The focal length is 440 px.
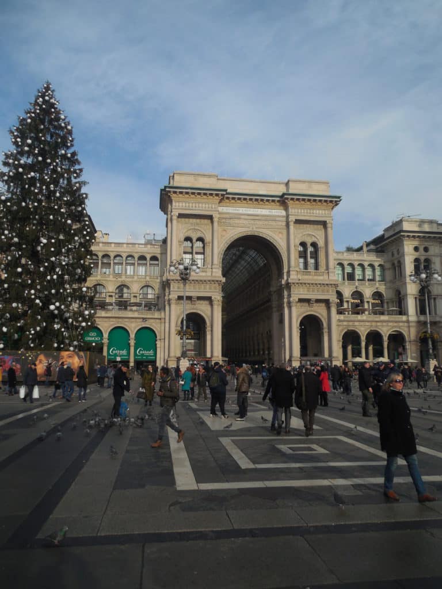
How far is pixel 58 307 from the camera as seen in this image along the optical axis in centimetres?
2555

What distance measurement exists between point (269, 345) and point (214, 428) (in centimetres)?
4737

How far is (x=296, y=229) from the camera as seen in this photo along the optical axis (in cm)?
5328

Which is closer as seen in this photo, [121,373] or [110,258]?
[121,373]

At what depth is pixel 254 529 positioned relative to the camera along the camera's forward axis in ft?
15.1

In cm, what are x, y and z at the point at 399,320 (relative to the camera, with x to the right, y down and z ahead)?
(2386, 351, 5928)

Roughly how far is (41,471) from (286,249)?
47.5m

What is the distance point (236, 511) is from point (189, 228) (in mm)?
46778

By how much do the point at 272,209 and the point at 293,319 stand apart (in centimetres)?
1343

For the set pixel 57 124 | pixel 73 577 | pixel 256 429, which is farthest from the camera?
pixel 57 124

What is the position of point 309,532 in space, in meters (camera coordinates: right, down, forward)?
(0.92, 2.46, 4.57)

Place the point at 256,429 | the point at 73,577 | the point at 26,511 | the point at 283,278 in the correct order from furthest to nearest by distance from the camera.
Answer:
the point at 283,278
the point at 256,429
the point at 26,511
the point at 73,577

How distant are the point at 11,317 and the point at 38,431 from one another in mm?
16104

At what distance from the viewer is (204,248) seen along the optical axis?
51.0m

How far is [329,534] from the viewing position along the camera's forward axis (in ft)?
14.8

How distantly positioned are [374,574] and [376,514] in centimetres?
152

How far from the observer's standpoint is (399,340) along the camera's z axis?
61375 millimetres

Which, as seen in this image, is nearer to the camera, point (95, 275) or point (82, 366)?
point (82, 366)

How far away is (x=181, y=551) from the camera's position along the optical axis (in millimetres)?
4074

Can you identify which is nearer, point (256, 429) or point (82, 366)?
point (256, 429)

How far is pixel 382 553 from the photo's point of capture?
4051mm

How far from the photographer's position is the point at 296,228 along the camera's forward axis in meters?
53.3

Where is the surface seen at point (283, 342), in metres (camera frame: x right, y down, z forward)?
(7.28, 5.61, 51.62)
